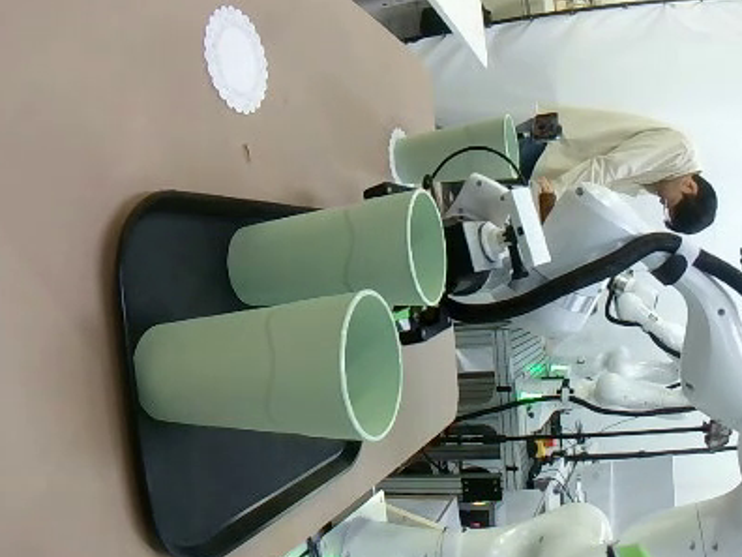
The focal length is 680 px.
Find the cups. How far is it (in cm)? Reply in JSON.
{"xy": [281, 370], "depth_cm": 36.1}
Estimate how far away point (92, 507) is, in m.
0.368
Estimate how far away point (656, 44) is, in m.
3.048
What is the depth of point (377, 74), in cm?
91.1
